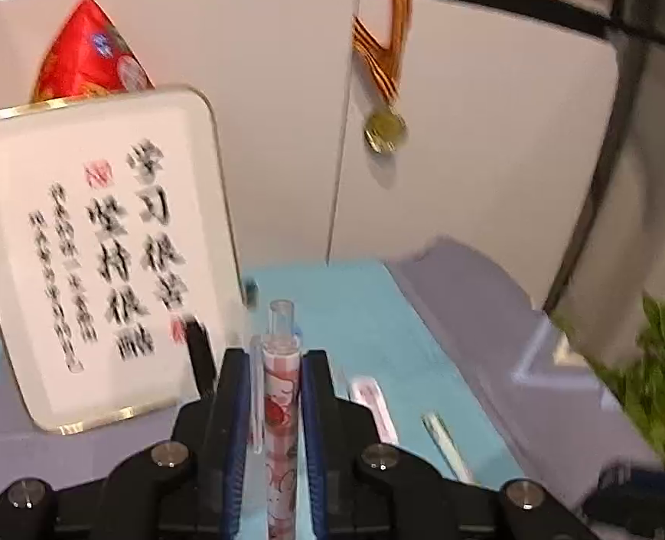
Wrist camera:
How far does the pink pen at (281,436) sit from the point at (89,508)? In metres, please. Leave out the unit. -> 0.058
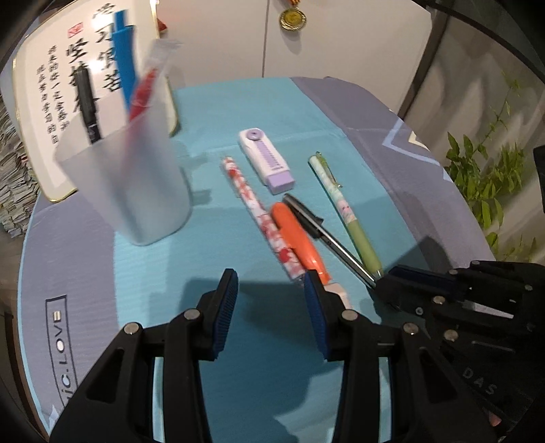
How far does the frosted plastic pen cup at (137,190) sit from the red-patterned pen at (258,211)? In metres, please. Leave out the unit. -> 0.085
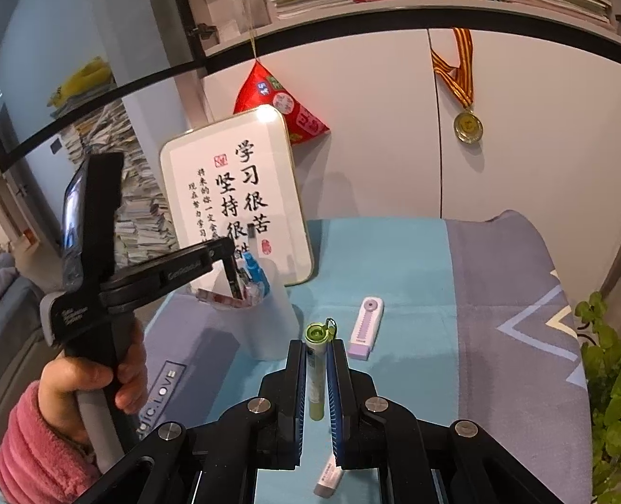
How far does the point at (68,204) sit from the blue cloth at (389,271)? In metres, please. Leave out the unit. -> 0.360
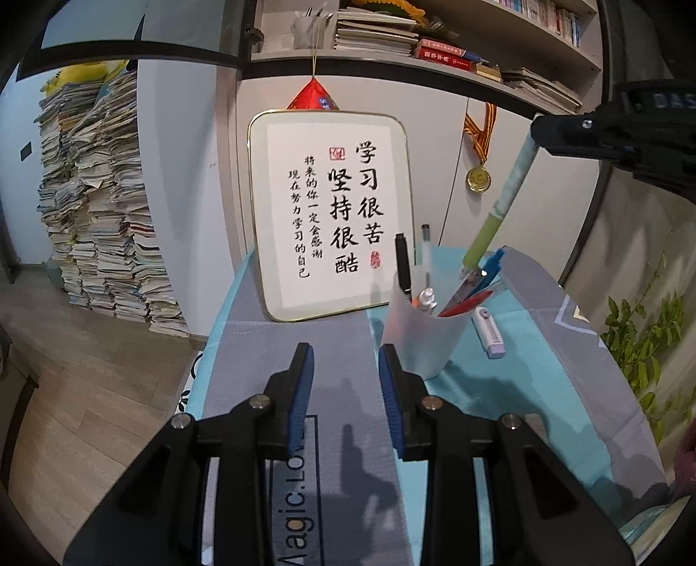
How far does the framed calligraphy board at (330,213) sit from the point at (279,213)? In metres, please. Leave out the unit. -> 0.057
